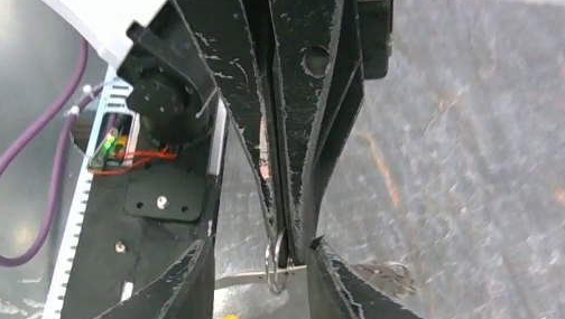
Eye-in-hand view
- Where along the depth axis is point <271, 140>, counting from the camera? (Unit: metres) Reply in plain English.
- The estimated depth of point <271, 140> from the camera is 0.159 m.
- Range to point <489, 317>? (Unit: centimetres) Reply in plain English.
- Relative to the camera, point <489, 317> sits at a depth of 41.3 cm.
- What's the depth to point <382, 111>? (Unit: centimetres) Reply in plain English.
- From the lens, point <382, 111> is about 50.9 cm away.
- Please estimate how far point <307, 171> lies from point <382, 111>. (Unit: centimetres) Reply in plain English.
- The actual distance between point <307, 171> and point <382, 111> is close to 36.4 cm.
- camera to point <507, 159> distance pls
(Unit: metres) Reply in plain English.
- The z-distance from the camera to point <507, 159> is 0.494 m.
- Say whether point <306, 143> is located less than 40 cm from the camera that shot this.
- yes
